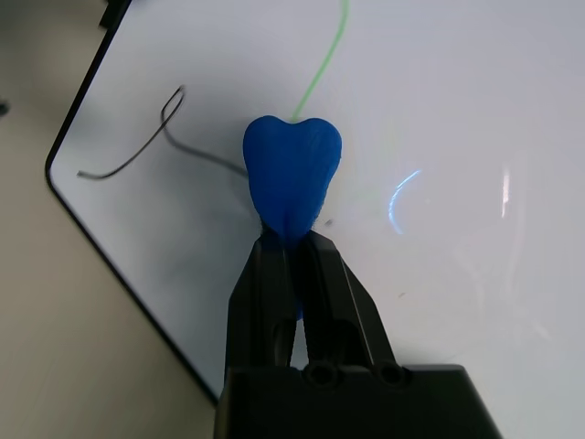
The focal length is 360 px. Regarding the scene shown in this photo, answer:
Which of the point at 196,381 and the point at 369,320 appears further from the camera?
the point at 196,381

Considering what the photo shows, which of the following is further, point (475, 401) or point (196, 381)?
point (196, 381)

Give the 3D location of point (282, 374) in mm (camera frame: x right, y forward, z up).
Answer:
(-1, 66, -29)

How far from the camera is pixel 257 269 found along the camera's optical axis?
0.100 meters

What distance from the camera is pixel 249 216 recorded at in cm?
16.3

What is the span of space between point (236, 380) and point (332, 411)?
18mm

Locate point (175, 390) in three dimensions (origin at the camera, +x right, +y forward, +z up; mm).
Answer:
(-56, 181, -87)

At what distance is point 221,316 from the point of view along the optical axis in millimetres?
181

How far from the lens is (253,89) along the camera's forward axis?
156 millimetres

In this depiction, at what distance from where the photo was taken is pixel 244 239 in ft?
0.544

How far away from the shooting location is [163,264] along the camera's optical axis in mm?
191

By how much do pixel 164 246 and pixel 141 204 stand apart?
2.6 centimetres

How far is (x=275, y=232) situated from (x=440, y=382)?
0.069m

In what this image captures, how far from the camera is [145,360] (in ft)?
0.610

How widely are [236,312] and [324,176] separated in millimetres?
53

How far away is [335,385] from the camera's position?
0.216ft

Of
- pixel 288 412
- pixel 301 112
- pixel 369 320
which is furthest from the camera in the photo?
pixel 301 112

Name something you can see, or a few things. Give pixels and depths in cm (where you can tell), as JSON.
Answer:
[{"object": "dark scribble", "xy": [140, 153]}, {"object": "eraser", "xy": [292, 177], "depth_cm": 11.8}]
